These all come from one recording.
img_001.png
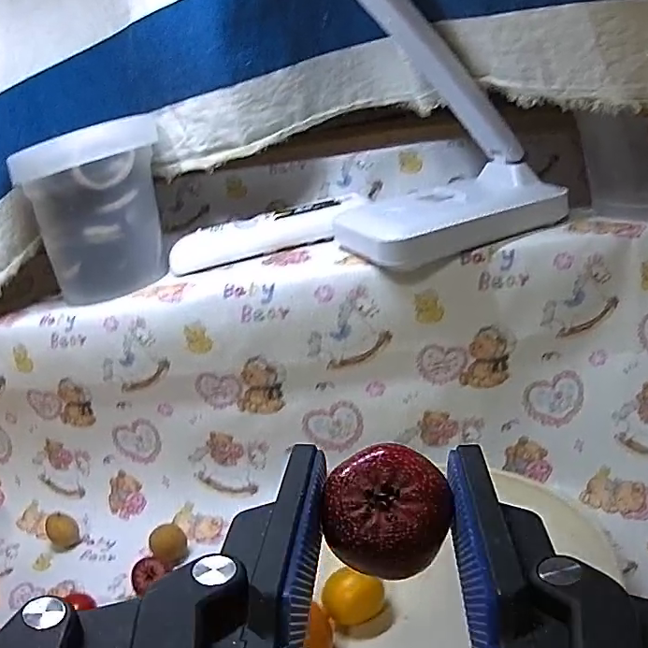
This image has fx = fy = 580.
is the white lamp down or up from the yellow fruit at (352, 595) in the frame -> Up
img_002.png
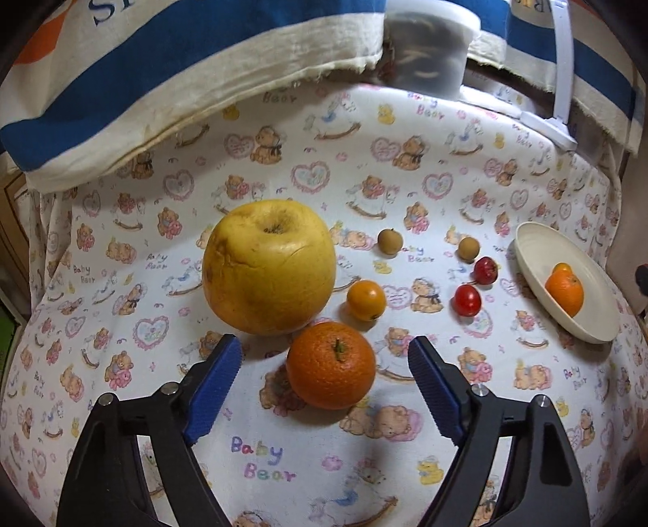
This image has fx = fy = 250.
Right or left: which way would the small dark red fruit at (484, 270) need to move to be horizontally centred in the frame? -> Left
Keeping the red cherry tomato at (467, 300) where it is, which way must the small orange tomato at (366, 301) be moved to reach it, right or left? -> Right
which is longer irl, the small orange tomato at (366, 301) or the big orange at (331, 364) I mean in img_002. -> The big orange
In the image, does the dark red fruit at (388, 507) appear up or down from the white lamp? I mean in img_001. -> Down
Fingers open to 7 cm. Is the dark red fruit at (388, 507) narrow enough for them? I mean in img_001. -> Yes
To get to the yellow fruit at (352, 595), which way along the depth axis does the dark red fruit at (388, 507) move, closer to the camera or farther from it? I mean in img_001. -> Farther
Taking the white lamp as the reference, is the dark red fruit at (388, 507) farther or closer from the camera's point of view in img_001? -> Closer
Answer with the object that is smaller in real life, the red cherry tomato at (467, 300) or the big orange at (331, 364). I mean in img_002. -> The red cherry tomato
